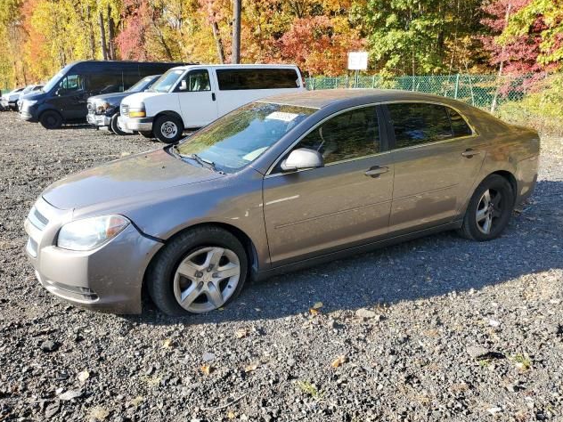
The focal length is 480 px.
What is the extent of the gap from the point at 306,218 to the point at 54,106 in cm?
1536

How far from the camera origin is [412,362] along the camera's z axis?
3.03m

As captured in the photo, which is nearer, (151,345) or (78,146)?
(151,345)

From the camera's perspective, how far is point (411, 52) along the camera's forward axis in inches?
916

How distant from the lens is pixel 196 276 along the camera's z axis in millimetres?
3467

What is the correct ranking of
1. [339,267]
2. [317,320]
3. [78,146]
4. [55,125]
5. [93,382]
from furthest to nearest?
[55,125] → [78,146] → [339,267] → [317,320] → [93,382]

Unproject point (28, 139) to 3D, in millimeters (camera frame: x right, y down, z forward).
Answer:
(-7082, -2010, 13522)

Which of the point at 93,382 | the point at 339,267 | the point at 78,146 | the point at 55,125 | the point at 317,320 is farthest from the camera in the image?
the point at 55,125

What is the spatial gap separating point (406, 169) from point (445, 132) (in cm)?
70

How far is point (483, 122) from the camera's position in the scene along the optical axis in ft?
15.9

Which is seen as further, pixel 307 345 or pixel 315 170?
pixel 315 170

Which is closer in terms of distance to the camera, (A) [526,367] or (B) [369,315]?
(A) [526,367]

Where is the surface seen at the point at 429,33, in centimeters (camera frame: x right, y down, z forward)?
(704, -843, 2290)

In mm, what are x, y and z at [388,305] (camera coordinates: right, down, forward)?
(827, 731, 3722)

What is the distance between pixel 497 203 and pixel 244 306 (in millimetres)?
2970

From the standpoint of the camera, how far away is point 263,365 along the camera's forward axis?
9.81 ft

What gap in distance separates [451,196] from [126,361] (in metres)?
3.20

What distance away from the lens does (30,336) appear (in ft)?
10.6

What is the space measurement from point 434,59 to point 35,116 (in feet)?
57.4

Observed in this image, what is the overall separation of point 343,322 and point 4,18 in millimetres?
57948

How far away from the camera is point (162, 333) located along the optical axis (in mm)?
3307

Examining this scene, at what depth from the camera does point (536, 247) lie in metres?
4.84

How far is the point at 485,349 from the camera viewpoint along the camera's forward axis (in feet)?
10.3
